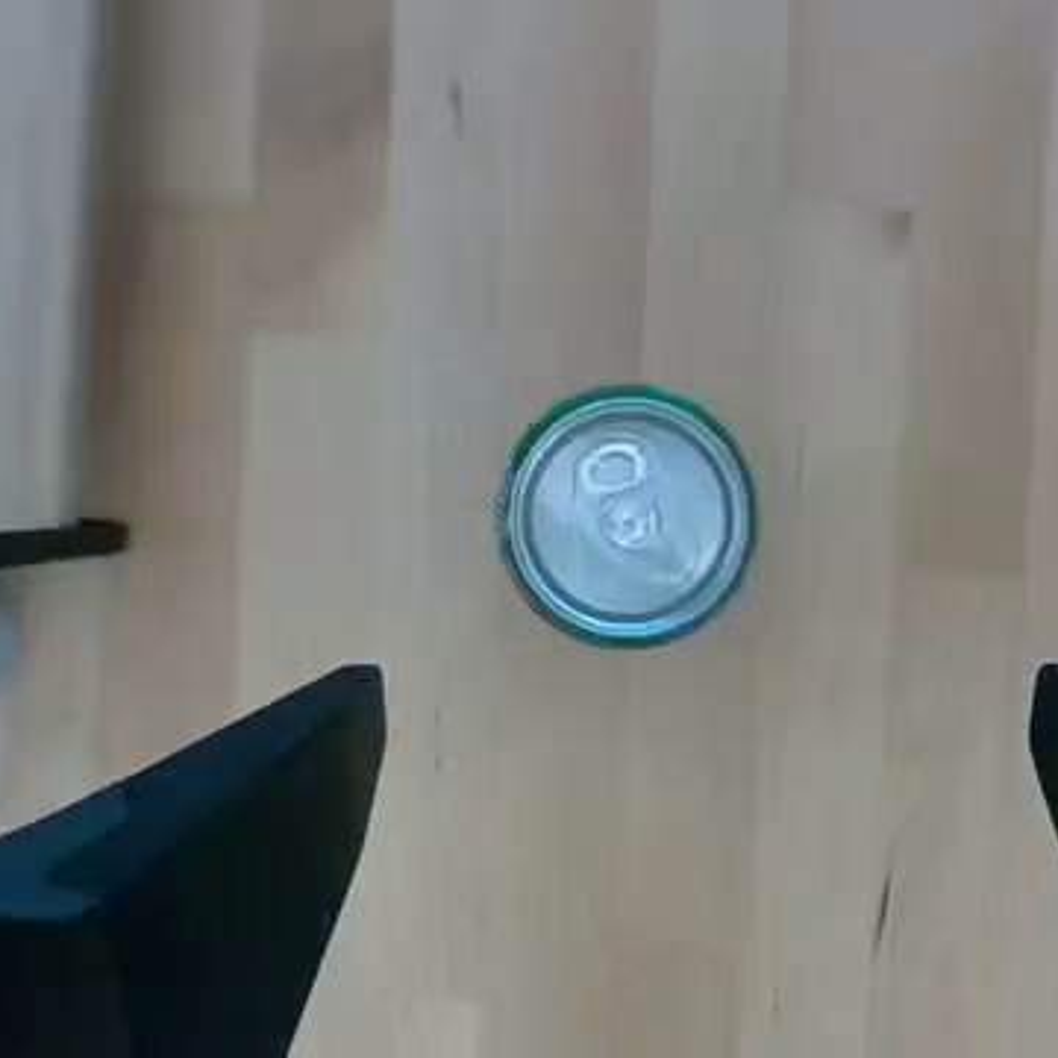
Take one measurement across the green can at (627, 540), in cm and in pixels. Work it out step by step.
Real size ≈ 6.0 cm
Edges: (627, 386), (627, 645)
Size in the image = 645 - 386 = 259 px
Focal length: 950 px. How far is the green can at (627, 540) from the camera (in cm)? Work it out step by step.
Depth = focal length · real size / size in the image = 950 · 6.0 / 259 = 22.0 cm
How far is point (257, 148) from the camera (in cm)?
33.6
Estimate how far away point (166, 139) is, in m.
0.336
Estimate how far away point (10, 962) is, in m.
0.051
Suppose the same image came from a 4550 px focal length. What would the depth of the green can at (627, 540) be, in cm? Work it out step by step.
Depth = focal length · real size / size in the image = 4550 · 6.0 / 259 = 105.4 cm
